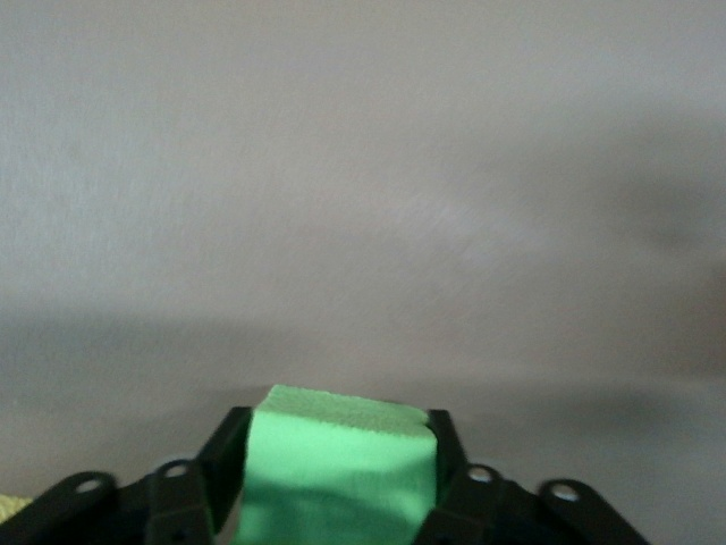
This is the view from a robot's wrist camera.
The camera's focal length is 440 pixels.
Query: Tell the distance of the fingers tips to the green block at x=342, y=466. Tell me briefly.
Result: roughly 1.6 inches
